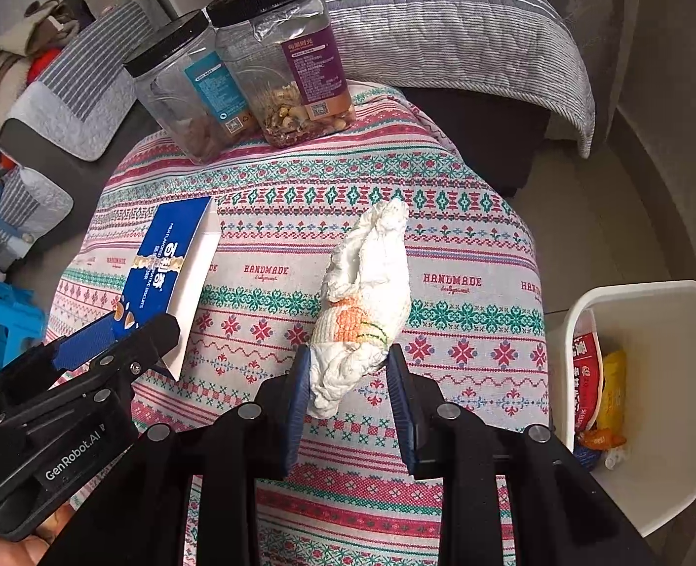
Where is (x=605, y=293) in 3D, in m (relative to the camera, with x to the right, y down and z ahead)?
(0.186, 0.009, 0.162)

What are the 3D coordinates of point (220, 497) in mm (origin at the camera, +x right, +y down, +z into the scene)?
(-25, 41, 44)

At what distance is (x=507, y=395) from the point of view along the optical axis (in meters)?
0.16

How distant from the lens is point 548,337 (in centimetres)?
18.7

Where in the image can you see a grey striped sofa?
(449, 21)

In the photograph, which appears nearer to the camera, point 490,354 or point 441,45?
point 490,354

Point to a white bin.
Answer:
[647, 401]

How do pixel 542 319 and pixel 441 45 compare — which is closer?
pixel 542 319

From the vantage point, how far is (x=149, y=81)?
18.5 cm

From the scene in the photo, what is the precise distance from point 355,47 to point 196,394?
1.186 ft

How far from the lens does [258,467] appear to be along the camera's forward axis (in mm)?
61

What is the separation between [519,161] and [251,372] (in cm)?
45.9

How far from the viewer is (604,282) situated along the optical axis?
39.5cm

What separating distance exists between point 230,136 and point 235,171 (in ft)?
0.16

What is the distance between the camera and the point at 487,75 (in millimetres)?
244

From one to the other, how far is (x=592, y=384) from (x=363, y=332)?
31.5 centimetres

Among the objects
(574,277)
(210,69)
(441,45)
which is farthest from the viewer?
(574,277)

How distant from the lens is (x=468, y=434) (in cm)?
6.4

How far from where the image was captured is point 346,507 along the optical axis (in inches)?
6.34
